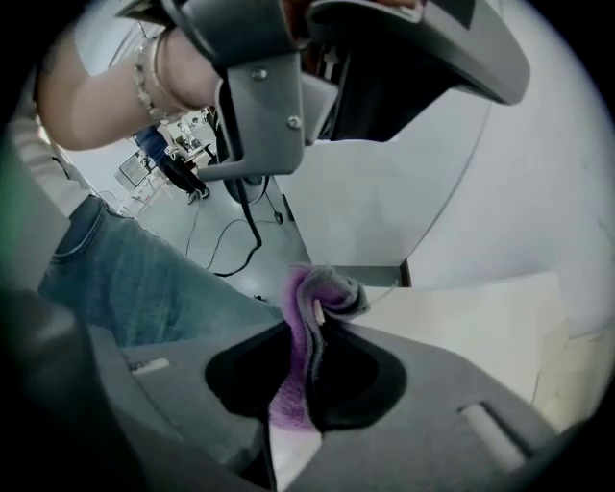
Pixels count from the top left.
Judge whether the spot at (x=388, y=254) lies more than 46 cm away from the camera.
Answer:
yes
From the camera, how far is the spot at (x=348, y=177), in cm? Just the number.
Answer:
40.6
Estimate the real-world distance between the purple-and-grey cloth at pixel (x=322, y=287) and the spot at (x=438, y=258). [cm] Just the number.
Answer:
64.8
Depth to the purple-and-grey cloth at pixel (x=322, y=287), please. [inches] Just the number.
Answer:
3.9
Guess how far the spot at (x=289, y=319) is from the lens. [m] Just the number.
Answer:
0.094
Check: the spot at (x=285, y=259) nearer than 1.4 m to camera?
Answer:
yes
